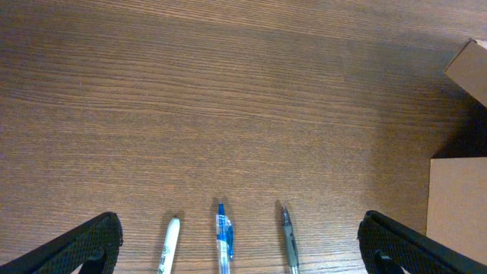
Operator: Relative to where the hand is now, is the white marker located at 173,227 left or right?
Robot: Left
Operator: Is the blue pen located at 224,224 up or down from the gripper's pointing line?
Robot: Down
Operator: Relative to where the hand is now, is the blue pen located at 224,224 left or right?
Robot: Left
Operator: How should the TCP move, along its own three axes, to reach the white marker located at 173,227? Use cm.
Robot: 7 cm to the left, 11 cm down, 10 cm forward
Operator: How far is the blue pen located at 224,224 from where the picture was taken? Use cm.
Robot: Around 24 cm
